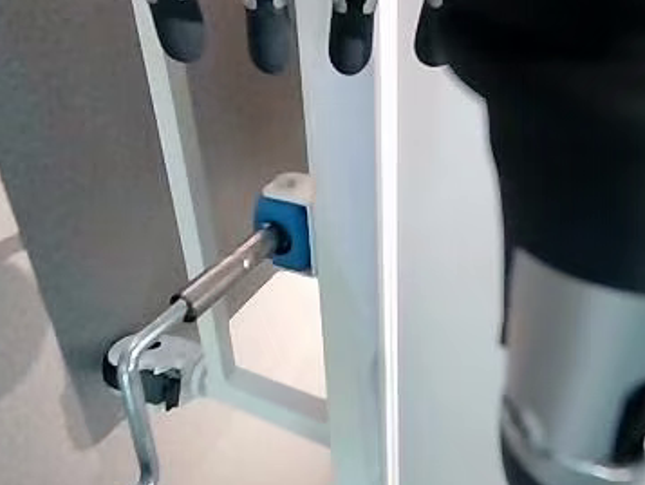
Operator: How much distance separates the camera from the spot at pixel (84, 131)?
Robot: It's about 66cm away.
Operator: What's the camera depth reading for the spot at pixel (642, 433)?
Robot: About 7cm.
Operator: closest to cam between the spot at pixel (635, 129) and the spot at pixel (380, 205)?
Robot: The spot at pixel (635, 129) is closest.
